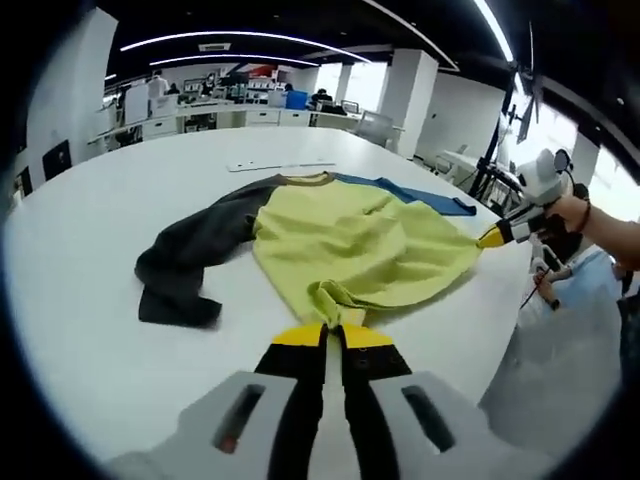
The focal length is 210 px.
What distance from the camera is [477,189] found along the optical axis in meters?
0.830

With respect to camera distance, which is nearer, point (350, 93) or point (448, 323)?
point (448, 323)

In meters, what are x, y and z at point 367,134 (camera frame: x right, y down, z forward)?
(0.525, -1.407, 2.635)

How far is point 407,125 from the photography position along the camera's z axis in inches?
143.87

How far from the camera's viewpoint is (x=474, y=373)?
14.9 cm

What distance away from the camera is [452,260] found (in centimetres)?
27.0

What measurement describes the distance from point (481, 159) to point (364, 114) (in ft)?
7.437

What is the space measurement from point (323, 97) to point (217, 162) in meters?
4.132

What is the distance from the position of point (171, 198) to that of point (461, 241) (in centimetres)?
51.5

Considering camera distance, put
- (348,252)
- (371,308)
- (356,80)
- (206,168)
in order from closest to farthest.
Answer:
(371,308)
(348,252)
(206,168)
(356,80)

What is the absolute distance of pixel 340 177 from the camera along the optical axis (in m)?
0.470

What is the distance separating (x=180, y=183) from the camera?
0.358m

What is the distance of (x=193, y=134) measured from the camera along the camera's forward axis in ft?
2.329

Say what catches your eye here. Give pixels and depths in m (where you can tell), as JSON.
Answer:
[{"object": "sweatshirt", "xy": [350, 240], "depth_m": 0.263}, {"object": "white table", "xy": [90, 250]}]

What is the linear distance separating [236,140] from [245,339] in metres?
0.699

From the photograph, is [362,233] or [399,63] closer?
[362,233]

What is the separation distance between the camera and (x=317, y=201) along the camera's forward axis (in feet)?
1.178

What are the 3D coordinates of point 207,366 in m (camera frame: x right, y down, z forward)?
(-0.101, 0.107, 0.129)
